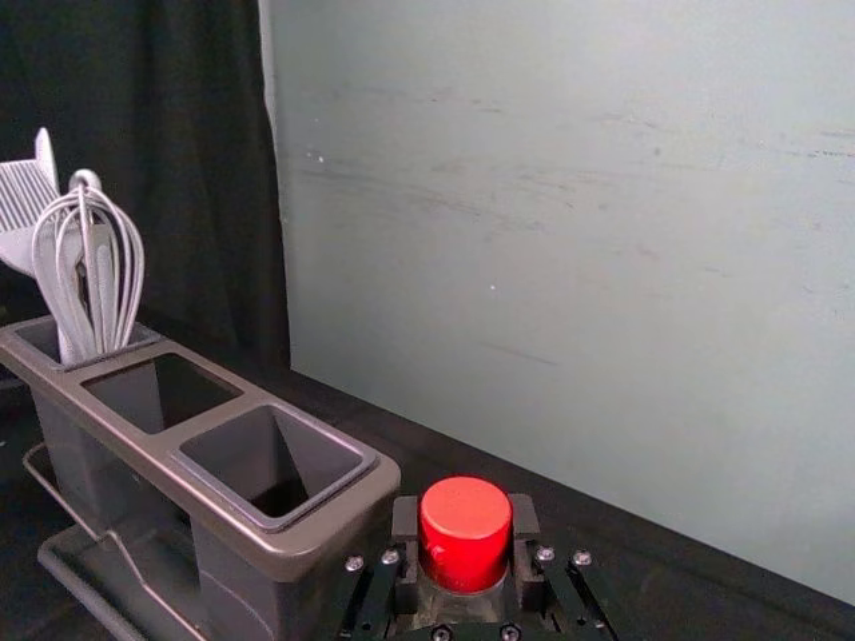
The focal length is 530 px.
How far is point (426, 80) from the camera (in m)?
0.715
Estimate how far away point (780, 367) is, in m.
0.600
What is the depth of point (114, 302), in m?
0.261
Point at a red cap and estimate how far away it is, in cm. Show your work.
Location: (464, 513)
Edge pixels: (465, 477), (465, 592)
Apparent size = 592 - 477 = 115 px
True size ≈ 3.0 cm
Distance = focal length * true size / apparent size = 530 * 3.0 / 115 = 13.8 cm
